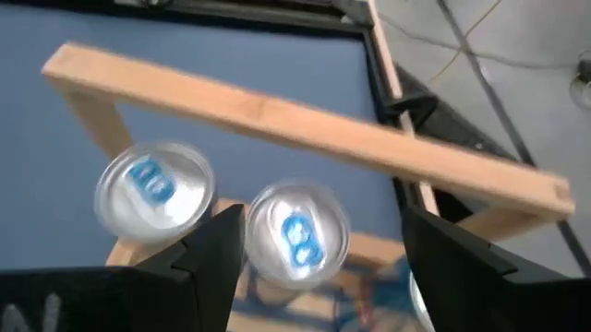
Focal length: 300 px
Test: the canned beverage at (154, 195) width greater than 3 cm? True or false? true
Find the depth of the canned beverage at (154, 195). Measure in cm. Leave out the unit. 13.4
